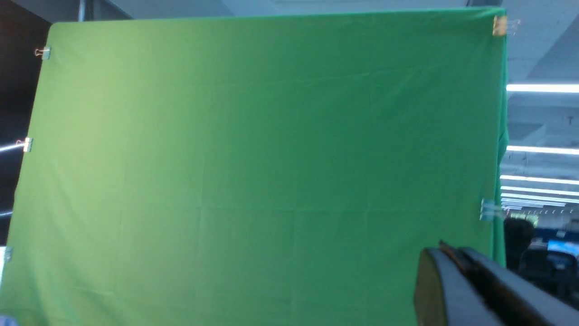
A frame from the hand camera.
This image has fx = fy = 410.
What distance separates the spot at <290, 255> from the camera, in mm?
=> 697 mm
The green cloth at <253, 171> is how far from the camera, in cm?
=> 73.2 cm
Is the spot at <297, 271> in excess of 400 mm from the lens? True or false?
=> true
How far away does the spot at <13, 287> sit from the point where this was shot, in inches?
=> 34.6 in
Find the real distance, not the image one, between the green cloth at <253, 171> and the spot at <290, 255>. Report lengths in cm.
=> 16.1 cm
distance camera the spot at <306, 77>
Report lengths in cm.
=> 71.4 cm
